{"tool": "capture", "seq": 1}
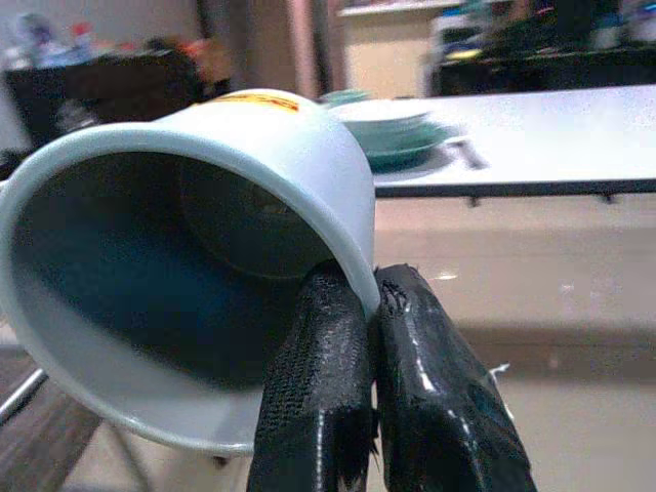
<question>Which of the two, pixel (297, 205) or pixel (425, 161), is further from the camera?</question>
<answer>pixel (425, 161)</answer>
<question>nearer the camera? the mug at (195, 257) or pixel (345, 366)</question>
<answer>pixel (345, 366)</answer>
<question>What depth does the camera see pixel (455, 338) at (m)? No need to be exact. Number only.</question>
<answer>0.07</answer>
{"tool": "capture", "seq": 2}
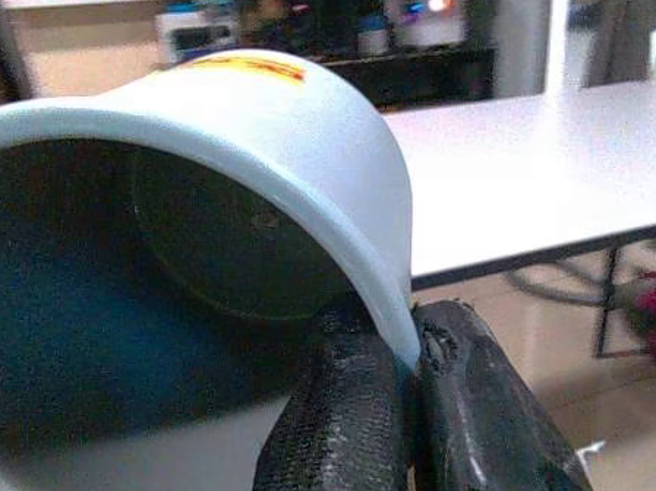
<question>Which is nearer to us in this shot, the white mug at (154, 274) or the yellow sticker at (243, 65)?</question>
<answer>yellow sticker</answer>
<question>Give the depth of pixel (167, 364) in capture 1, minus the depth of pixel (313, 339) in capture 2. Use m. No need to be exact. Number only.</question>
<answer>0.03</answer>
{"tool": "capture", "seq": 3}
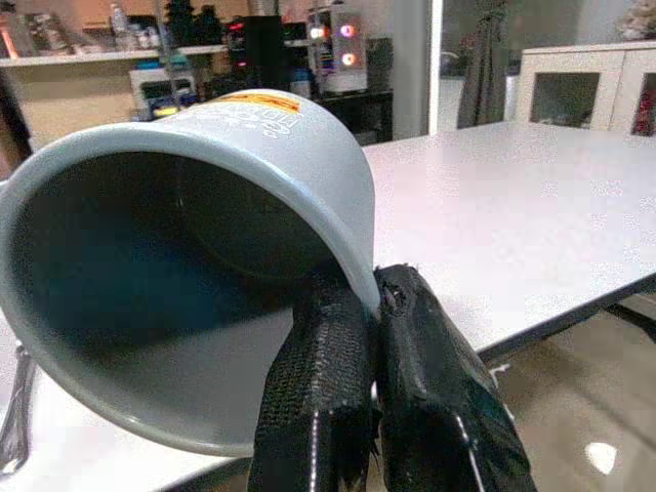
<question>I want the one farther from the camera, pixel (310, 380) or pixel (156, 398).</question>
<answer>pixel (156, 398)</answer>
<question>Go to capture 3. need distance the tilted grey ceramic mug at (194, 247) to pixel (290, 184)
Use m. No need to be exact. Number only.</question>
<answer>0.08</answer>
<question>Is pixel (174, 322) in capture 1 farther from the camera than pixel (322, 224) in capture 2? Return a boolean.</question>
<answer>True</answer>
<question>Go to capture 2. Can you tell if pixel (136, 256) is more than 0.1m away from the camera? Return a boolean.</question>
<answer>True</answer>
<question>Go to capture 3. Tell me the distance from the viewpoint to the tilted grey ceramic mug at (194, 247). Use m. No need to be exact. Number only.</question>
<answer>0.14</answer>
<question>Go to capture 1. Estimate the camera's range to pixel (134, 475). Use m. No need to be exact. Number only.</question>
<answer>0.81</answer>
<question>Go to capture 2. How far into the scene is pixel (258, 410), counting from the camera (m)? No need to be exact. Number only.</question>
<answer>0.13</answer>
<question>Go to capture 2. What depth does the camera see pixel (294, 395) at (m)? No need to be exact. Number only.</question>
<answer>0.07</answer>
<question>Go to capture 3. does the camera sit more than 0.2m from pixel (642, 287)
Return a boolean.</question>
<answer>True</answer>
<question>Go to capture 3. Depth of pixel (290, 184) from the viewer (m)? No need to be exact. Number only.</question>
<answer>0.07</answer>
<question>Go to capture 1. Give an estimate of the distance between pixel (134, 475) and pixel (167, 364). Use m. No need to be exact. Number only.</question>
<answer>0.89</answer>
